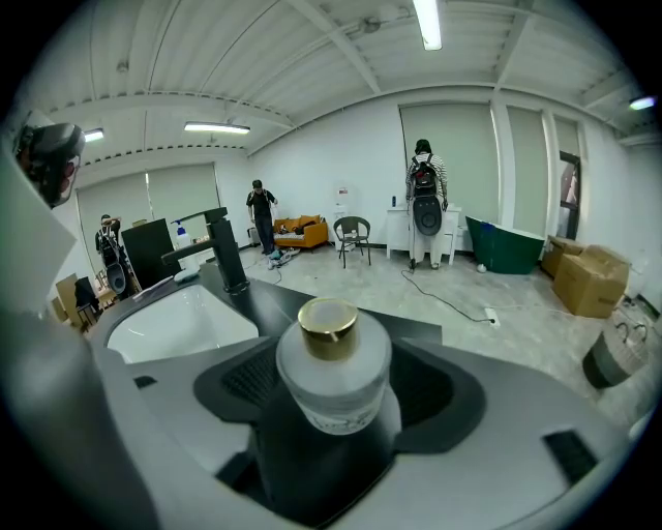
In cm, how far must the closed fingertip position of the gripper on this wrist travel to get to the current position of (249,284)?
30.4

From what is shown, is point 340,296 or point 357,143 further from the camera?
point 357,143

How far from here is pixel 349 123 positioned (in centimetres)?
227.4

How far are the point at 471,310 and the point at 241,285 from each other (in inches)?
65.32

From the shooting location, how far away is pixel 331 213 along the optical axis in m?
3.150

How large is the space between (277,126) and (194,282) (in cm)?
400.7

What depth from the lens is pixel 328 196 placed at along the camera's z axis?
9.960ft

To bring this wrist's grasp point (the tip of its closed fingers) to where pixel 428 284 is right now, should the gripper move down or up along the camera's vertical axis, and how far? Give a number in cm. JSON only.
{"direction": "down", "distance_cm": 17.7}

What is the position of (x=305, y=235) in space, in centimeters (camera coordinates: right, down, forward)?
(-46.1, -52.3, 287.7)

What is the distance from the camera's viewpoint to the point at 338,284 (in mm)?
1824

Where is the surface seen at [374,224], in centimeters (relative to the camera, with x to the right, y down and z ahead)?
(82.7, -72.4, 276.7)

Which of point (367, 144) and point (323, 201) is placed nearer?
point (367, 144)

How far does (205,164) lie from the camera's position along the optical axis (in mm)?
3035

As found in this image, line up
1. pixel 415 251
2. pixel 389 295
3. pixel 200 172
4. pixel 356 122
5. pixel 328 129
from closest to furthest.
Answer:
pixel 389 295, pixel 415 251, pixel 356 122, pixel 328 129, pixel 200 172

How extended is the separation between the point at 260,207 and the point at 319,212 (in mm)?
1242

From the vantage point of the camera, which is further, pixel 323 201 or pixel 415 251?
pixel 323 201

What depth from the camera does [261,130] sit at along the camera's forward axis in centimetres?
281.8

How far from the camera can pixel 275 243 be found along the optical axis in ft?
11.508

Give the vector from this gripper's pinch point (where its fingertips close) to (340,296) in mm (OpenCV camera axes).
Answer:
(117, 290, 1472)

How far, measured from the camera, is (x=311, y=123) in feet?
8.472

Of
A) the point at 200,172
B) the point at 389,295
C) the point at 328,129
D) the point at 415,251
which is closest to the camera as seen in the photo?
the point at 389,295

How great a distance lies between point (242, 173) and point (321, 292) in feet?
14.185

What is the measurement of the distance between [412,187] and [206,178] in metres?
4.710

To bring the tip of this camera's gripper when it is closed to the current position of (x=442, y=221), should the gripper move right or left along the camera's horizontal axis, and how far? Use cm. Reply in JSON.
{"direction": "right", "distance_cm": 132.5}

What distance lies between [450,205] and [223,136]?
4.759 m

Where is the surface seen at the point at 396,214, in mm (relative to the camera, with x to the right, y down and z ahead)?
(950, -693, 2072)

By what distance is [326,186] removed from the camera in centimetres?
298.8
